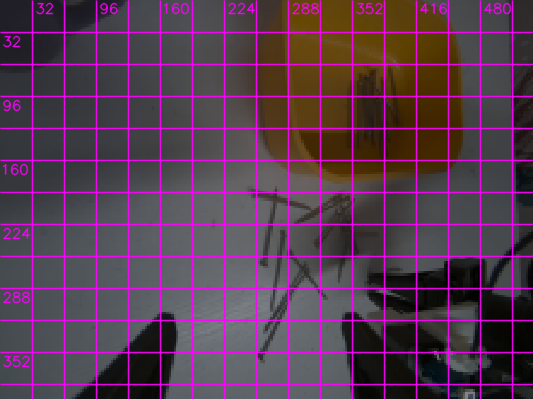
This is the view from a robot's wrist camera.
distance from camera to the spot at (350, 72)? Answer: 270 mm
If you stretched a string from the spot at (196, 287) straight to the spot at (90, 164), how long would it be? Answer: 123 mm
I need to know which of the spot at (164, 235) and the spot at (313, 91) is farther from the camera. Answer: The spot at (313, 91)
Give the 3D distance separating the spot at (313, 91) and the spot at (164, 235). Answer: 204 mm
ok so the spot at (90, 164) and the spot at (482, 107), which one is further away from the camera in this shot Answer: The spot at (482, 107)
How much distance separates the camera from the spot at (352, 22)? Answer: 235 mm
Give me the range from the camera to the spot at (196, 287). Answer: 196 mm
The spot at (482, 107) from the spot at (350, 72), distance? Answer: 348 mm
